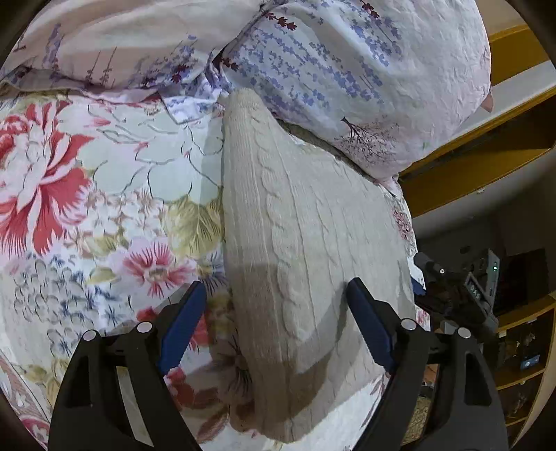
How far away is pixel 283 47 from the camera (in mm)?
145

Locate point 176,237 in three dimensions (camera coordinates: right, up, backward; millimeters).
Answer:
(-60, -7, -118)

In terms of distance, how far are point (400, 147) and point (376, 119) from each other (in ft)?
0.264

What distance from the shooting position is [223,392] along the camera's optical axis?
0.099 metres

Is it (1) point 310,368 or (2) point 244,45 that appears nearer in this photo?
(1) point 310,368

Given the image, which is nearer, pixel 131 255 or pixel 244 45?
pixel 131 255

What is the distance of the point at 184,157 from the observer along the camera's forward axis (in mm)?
134

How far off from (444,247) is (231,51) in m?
4.061

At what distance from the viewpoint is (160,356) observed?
59 millimetres

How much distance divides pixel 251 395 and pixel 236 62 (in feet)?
0.898

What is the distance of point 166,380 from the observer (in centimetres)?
8.2

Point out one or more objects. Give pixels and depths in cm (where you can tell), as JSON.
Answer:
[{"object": "lavender-print pillow", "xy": [365, 76], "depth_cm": 17.4}, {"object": "floral bedsheet", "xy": [105, 180], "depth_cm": 9.2}, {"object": "cream cable-knit sweater", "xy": [295, 236]}]

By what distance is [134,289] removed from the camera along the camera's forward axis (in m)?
0.091

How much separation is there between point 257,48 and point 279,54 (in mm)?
22

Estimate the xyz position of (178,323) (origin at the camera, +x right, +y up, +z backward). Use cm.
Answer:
(-4.1, -4.1, -7.7)

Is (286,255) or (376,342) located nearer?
(376,342)

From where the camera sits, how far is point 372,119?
0.764ft

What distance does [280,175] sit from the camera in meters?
0.129
